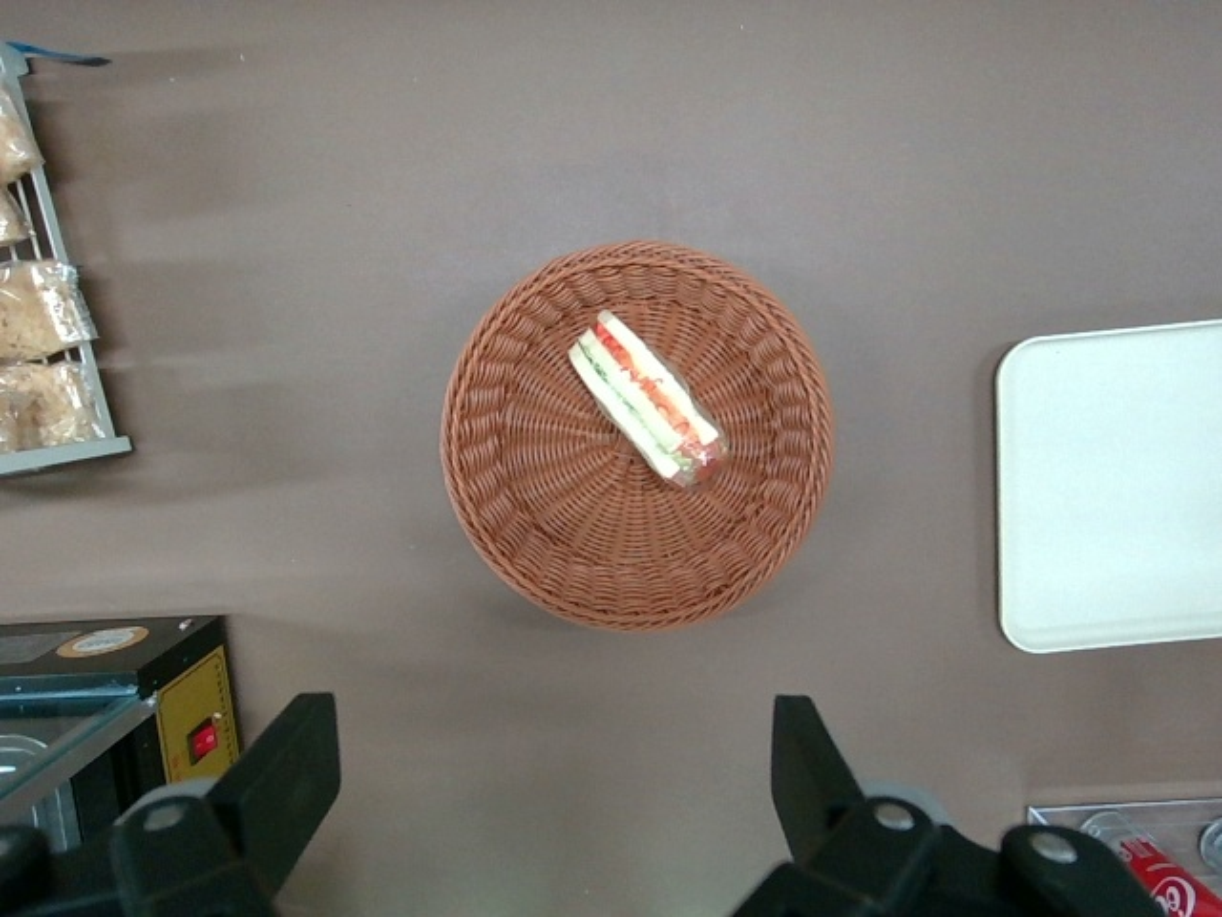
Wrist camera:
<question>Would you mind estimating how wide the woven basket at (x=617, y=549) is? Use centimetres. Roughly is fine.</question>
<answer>29 cm</answer>
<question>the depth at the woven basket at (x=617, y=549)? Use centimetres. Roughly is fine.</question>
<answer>61 cm.</answer>
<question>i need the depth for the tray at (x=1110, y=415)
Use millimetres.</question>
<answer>Depth: 599 mm.</answer>
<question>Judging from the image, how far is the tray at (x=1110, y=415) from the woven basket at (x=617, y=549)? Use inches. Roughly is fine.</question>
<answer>Roughly 16 in in a straight line.</answer>
